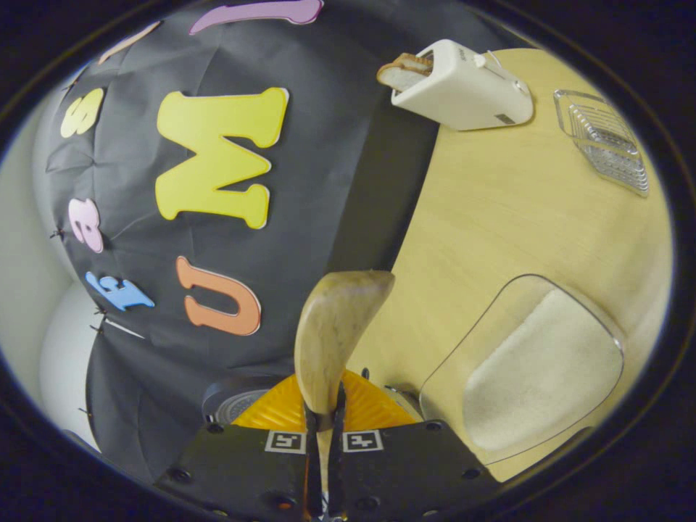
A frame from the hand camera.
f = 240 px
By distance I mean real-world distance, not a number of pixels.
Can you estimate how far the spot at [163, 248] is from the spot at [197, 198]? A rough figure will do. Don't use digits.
two hundred twenty-five millimetres
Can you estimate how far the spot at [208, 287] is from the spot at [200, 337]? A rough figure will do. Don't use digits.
two hundred ninety-one millimetres
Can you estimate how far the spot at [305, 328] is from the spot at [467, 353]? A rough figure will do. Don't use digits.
three hundred sixty-two millimetres
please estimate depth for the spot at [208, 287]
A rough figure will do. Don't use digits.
six hundred eleven millimetres
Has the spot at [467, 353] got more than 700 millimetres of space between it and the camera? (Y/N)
N
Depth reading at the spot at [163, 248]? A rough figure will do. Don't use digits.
five hundred twenty-five millimetres
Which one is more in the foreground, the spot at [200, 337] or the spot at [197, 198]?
the spot at [197, 198]
